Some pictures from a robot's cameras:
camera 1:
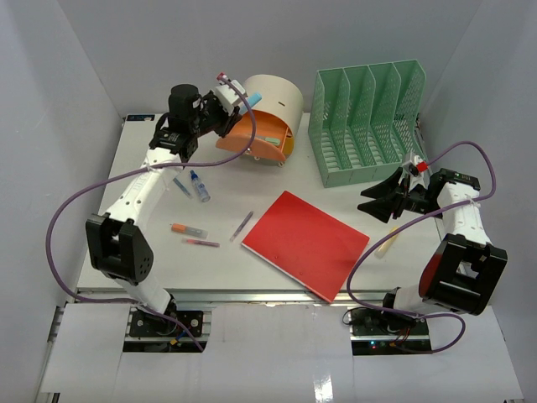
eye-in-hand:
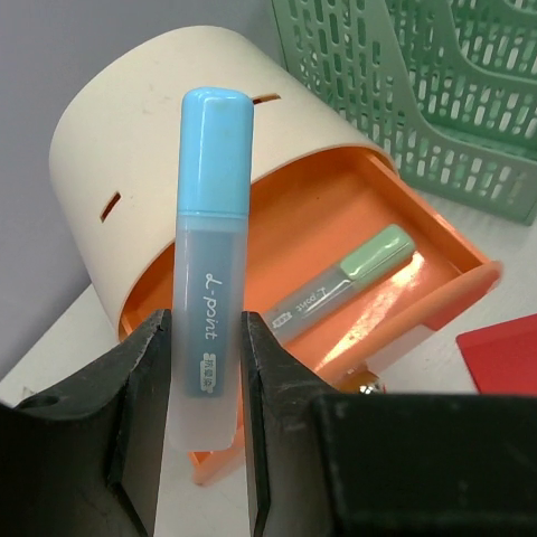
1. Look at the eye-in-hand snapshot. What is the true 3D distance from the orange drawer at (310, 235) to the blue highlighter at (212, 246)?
They're about 6.1 inches apart.
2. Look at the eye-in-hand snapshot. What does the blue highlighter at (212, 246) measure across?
Looks like 0.9 inches.
